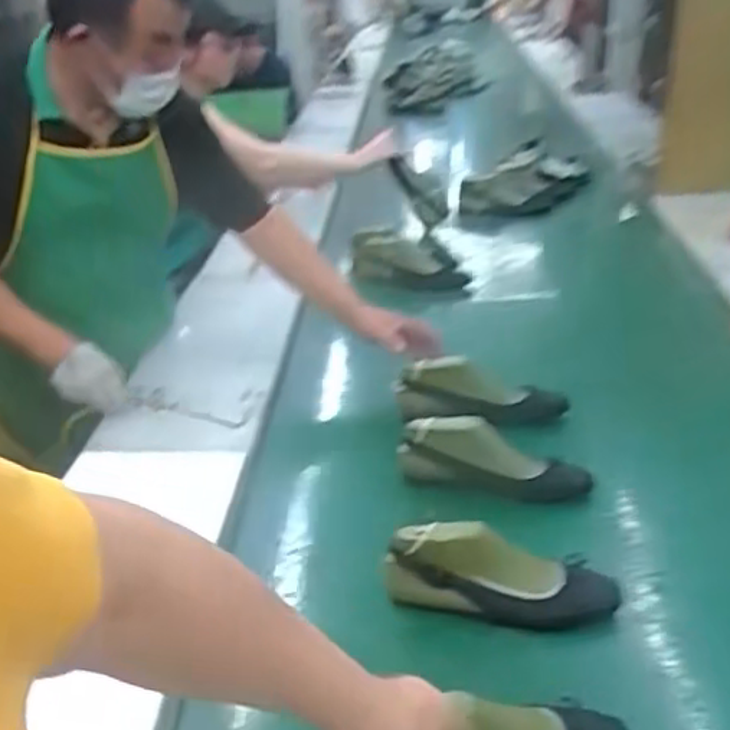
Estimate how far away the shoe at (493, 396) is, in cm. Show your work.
Edge pixels: (395, 391), (568, 401)
Physical span across the line of sight ≈ 26.9 cm
Apparent span = √((568 - 395)² + (401 - 391)²) = 173 px
Focal length ≈ 870 px
Distance from the camera = focal length × physical span / apparent span = 870 × 26.9 / 173 = 135.3 cm
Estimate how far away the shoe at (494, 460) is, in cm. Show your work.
Edge pixels: (398, 446), (593, 479)
Physical span across the line of sight ≈ 27.3 cm
Apparent span = √((593 - 398)² + (479 - 446)²) = 198 px
Distance from the camera = focal length × physical span / apparent span = 870 × 27.3 / 198 = 120.0 cm
